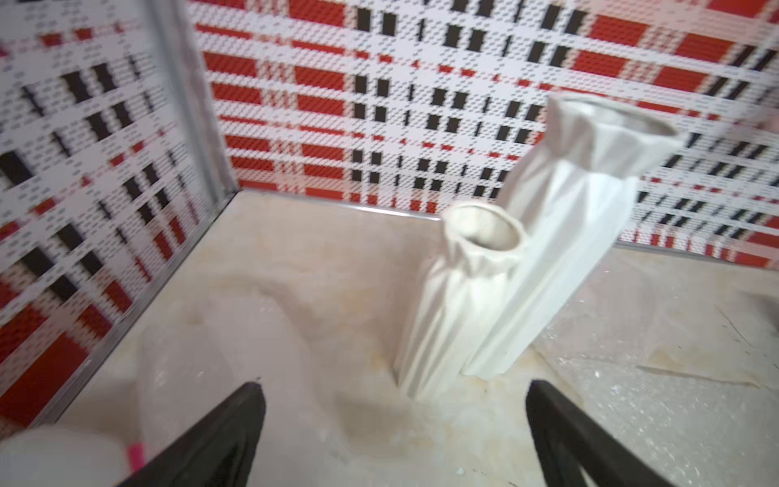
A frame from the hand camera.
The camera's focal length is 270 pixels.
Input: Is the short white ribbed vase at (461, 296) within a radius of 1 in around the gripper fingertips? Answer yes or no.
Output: no
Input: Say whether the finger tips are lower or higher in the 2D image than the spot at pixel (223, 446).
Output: higher
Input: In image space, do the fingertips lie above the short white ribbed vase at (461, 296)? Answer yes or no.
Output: no
